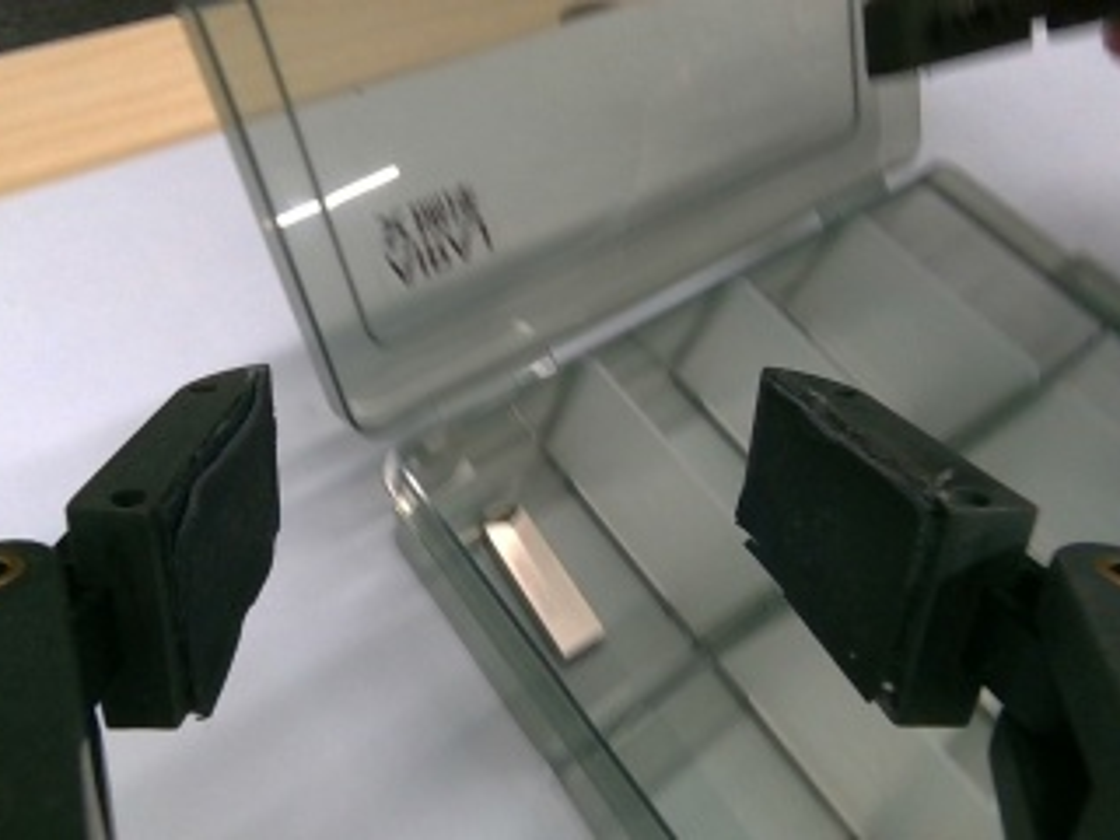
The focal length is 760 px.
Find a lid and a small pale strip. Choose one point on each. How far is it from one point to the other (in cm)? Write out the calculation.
Lid: pixel (547, 194), depth ≈ 17.3 cm
Small pale strip: pixel (540, 586), depth ≈ 17.6 cm
Difference across the image ≈ 9.0 cm
Depth difference = 17.6 - 17.3 = 0.3 cm
Straight-line distance = sqrt(difference across the image^2 + depth difference^2) = sqrt(9.0^2 + 0.3^2) = 9.0 cm
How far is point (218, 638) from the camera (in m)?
0.083
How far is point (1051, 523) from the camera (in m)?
0.194
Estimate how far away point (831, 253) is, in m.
0.215
